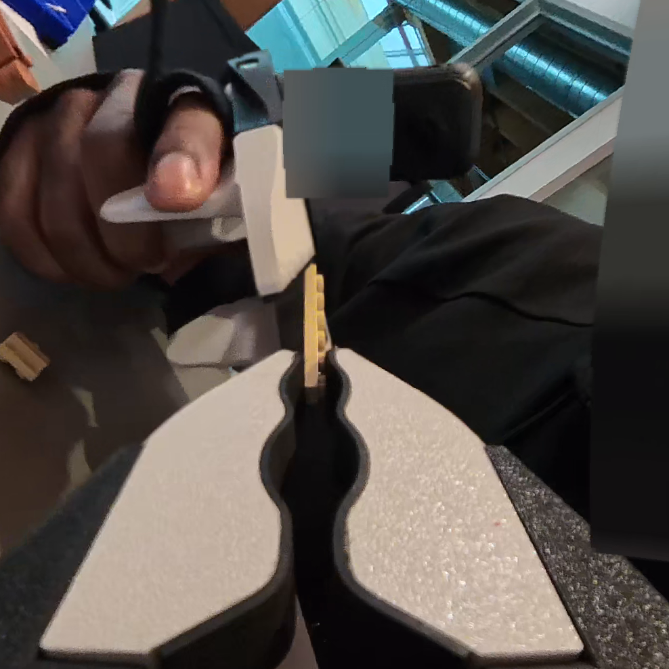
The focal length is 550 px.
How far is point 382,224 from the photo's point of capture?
18.47 inches

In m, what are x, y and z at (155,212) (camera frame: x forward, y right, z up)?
(0.158, -0.051, 0.033)

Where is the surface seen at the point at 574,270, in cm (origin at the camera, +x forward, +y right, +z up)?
(37.1, 15.7, 3.9)

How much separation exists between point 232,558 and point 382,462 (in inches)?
1.20

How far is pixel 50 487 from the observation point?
0.567 feet

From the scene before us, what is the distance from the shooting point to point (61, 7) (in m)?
0.739

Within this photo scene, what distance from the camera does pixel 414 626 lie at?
6.2 centimetres

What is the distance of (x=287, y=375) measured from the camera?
4.47 inches

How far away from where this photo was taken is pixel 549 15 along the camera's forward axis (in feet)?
9.857

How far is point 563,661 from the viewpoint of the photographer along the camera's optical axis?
5.9cm

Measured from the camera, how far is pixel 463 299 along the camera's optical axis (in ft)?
1.251

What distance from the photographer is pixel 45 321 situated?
0.232 meters

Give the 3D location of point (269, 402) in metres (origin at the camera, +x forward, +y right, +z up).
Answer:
(0.104, -0.013, -0.014)
